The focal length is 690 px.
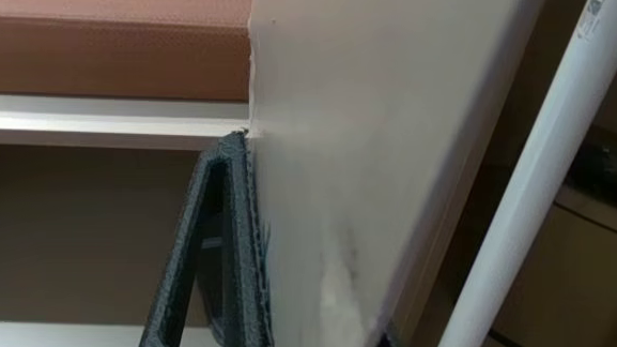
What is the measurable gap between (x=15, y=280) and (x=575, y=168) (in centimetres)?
73.9

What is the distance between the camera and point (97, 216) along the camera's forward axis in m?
1.018

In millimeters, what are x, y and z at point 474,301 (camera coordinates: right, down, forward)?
(157, 125, 706)

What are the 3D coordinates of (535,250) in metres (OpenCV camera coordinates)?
(0.287, 0.100, 0.955)

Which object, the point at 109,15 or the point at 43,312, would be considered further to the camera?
the point at 43,312

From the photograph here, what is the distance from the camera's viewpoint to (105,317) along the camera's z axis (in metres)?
0.890

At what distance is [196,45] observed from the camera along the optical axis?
64.5cm

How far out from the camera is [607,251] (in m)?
0.900

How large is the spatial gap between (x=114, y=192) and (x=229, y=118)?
1.483 ft

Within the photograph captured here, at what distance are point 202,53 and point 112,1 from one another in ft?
0.318

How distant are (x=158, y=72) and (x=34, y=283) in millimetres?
428

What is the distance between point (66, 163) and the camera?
1.092 metres

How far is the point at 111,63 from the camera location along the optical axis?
2.109ft

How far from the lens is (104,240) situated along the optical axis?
38.81 inches

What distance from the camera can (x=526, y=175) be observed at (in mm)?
616

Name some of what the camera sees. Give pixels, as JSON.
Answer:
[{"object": "sign", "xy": [406, 53]}]
